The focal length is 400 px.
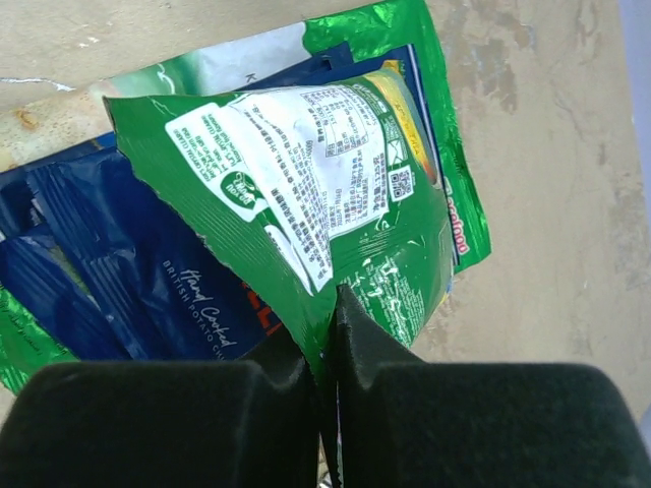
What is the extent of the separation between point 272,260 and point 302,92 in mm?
60

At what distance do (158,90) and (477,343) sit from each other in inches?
11.91

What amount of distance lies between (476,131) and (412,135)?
170mm

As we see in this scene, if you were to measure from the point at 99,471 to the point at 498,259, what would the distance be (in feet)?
1.150

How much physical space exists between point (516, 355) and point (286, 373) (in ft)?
1.196

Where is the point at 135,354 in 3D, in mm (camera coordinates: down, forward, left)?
(39, 147, 73)

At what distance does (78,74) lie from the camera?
174mm

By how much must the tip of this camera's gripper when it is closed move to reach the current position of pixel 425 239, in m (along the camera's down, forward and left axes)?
(-0.020, 0.013, -0.039)

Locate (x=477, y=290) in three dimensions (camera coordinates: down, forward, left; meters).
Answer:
(0.034, 0.332, -0.121)

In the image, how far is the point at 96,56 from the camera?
17.6 centimetres

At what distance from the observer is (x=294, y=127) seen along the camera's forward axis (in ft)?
0.362

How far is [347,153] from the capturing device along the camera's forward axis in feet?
0.419

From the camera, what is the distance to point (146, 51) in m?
0.185

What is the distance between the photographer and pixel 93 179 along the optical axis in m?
0.137

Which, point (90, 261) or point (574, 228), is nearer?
point (90, 261)

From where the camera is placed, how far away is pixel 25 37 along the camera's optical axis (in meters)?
0.163

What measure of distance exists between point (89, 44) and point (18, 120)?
0.052 m

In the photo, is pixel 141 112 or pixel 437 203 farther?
pixel 437 203

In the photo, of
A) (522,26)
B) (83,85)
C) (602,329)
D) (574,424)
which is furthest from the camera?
(602,329)

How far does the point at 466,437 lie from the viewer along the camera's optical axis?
0.030 metres

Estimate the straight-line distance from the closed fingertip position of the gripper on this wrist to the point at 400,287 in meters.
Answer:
0.027

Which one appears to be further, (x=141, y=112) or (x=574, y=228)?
(x=574, y=228)

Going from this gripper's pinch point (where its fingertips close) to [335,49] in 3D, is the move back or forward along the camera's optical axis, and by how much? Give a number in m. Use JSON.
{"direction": "forward", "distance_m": 0.068}

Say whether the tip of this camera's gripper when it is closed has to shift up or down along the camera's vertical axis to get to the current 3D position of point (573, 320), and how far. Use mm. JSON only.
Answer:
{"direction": "down", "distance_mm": 60}

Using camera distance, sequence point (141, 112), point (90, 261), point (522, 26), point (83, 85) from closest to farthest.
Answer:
1. point (141, 112)
2. point (90, 261)
3. point (83, 85)
4. point (522, 26)

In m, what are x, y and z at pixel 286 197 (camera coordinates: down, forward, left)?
(-0.013, 0.100, 0.011)

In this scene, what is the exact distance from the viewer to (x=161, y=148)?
81mm
